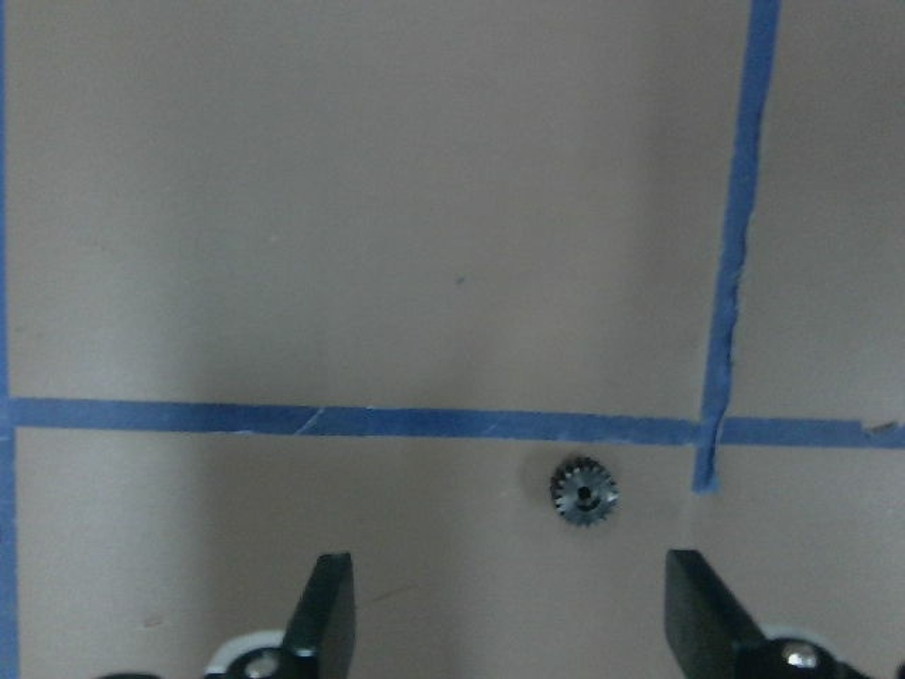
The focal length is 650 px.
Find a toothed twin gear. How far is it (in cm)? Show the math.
Pixel: (583, 487)
Edge pixels: (568, 460), (598, 520)
Apparent size = √((598 - 568)² + (520 - 460)²) = 67 px
Physical size ≈ 2.3 cm
Distance from the camera = focal length · physical size / apparent size = 650 · 2.3 / 67 = 22.3 cm
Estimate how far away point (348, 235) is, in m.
0.216
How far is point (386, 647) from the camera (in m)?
0.235
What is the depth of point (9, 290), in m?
0.213
